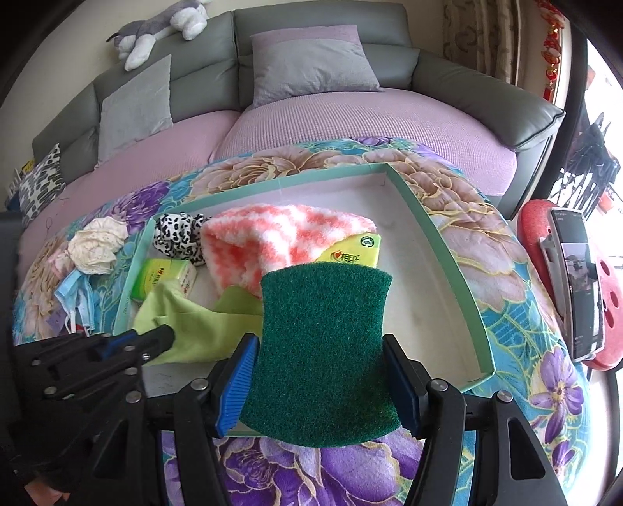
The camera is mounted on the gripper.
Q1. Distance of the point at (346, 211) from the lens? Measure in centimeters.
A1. 24.0 centimeters

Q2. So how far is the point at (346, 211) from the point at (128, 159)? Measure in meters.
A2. 0.717 meters

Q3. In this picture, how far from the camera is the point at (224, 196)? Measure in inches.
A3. 9.5 inches

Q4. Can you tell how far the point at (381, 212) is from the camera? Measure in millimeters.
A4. 233 millimeters

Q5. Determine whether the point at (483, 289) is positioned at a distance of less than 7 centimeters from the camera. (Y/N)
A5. N

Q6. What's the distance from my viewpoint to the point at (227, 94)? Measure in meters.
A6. 0.700 meters

